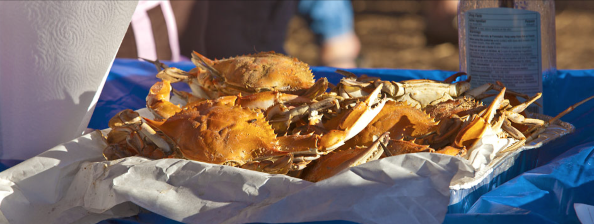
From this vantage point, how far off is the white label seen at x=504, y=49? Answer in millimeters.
Around 970mm

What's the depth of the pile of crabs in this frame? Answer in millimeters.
Around 843mm

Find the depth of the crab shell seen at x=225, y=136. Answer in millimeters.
Around 781mm

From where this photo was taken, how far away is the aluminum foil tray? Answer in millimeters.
Around 804mm

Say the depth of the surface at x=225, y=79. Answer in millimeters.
Around 954mm

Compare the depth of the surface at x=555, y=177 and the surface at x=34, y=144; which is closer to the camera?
The surface at x=555, y=177

